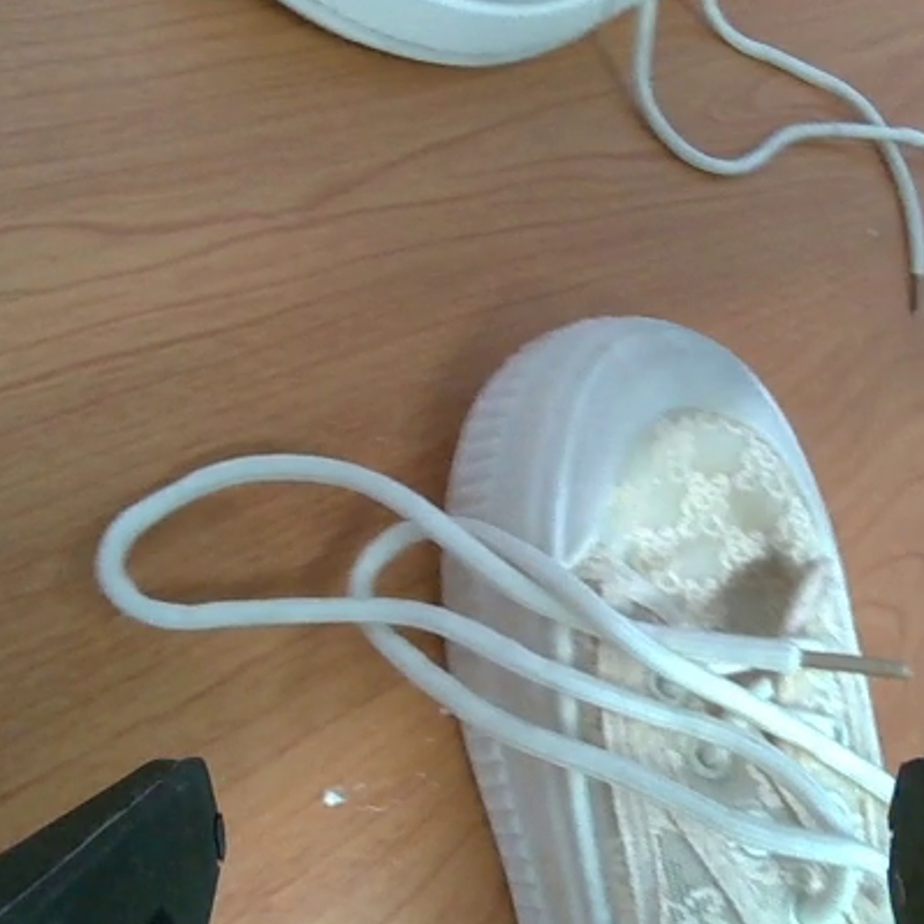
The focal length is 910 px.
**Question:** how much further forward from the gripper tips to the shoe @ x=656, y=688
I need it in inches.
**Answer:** 2.8 in

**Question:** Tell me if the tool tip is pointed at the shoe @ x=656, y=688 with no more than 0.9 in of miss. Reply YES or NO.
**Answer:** NO

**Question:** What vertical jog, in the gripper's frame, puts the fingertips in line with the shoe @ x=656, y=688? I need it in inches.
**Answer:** down: 1.5 in

